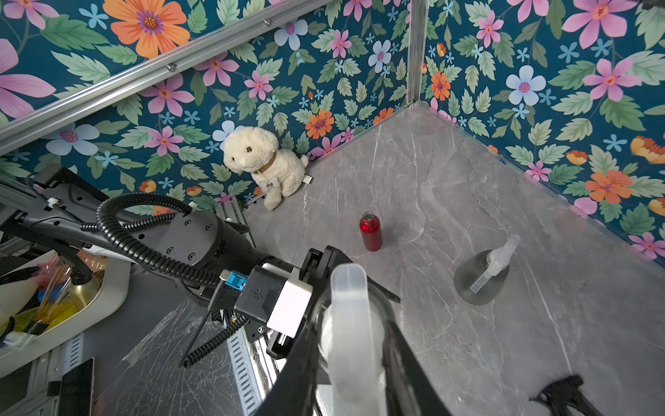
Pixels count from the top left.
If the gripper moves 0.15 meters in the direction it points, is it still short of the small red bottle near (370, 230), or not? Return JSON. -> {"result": true}
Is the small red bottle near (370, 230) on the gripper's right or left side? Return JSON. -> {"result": "right"}
